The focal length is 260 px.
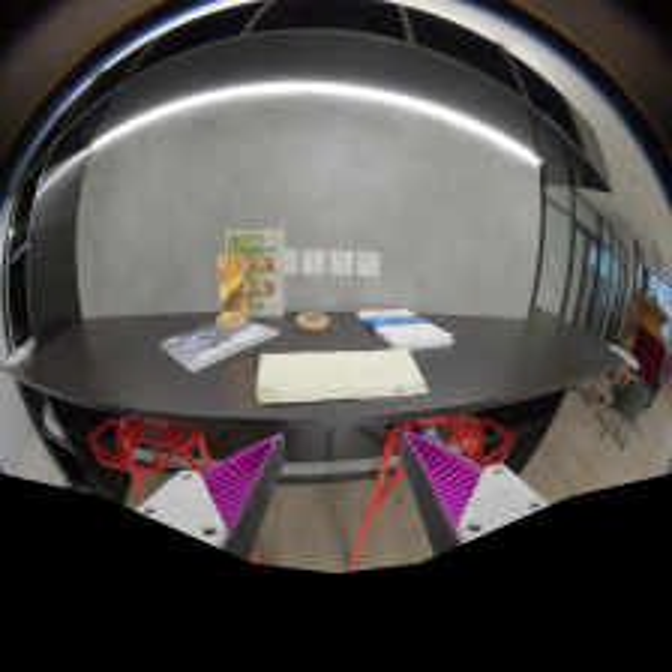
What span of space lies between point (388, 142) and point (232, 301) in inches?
32.45

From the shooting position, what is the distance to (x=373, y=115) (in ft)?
2.430

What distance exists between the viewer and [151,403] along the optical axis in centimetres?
41.7

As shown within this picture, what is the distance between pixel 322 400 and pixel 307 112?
0.993 m

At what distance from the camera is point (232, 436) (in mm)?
1323

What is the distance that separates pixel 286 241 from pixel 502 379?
0.824m

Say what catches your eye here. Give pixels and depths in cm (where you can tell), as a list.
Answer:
- colourful box (250,277)
- bluish book (406,331): 80.5 cm
- dark table (121,385): 44.9 cm
- towel (340,376): 54.7 cm

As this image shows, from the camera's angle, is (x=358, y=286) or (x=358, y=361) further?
(x=358, y=286)

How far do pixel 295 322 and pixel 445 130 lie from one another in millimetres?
1037

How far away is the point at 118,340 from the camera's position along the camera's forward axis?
25.97 inches

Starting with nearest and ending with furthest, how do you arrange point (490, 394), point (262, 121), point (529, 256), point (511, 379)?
1. point (490, 394)
2. point (511, 379)
3. point (262, 121)
4. point (529, 256)

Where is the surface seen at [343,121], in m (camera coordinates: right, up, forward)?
(0.027, 0.809, 0.743)

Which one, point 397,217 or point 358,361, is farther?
point 397,217

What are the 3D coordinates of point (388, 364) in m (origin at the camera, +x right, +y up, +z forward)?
(0.121, -0.068, 0.601)

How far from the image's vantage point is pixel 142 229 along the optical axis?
76.8 cm

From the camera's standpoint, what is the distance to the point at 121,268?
2.633 ft

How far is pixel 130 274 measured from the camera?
822 millimetres

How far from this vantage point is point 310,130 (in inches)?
29.30
